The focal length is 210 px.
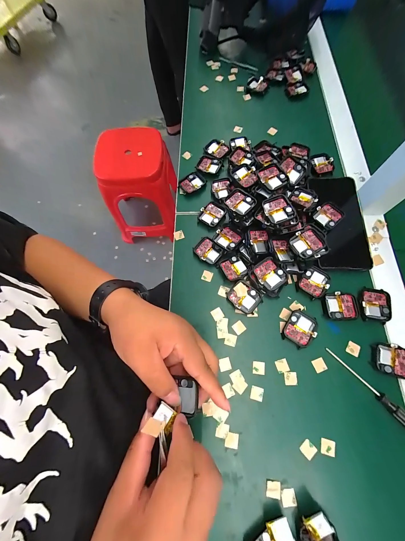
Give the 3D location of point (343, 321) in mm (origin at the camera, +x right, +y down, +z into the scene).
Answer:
(193, 70, 289)

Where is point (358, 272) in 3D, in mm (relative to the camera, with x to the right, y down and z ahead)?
(228, 4, 309)

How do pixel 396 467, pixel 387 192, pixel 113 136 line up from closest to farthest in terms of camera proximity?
pixel 396 467, pixel 387 192, pixel 113 136

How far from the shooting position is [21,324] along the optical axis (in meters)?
0.190

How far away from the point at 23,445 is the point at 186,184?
0.376 m

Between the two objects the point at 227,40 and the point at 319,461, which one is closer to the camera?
the point at 319,461

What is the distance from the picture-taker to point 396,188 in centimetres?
29.2

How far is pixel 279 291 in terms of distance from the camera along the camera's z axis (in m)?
0.308

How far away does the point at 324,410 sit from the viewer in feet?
0.855

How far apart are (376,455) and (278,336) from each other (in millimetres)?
162

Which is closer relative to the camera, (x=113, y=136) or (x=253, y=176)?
(x=253, y=176)

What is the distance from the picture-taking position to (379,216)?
0.339 meters

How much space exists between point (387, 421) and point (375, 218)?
0.933ft

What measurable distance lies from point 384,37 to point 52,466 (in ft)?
5.230

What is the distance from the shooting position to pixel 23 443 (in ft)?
0.554

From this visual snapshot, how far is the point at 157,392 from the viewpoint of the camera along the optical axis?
0.208 metres

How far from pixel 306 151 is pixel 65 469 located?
1.768ft

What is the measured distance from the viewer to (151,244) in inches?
45.42

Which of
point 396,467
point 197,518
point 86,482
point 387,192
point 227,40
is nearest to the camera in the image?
point 197,518

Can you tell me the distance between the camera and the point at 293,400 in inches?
10.44

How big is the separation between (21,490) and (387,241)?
505mm

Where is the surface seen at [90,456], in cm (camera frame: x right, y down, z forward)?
(-11.1, 18.5, 21.0)

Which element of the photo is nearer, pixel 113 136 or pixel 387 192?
pixel 387 192
